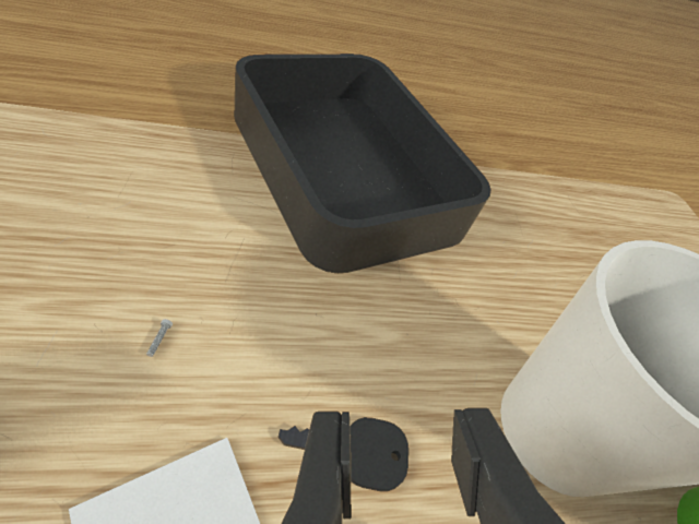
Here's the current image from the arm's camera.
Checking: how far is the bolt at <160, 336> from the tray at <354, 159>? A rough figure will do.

about 17 centimetres

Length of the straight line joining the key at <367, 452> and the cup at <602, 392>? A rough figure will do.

about 9 centimetres

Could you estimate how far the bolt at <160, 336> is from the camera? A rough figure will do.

about 19 centimetres

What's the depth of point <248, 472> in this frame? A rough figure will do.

about 16 centimetres

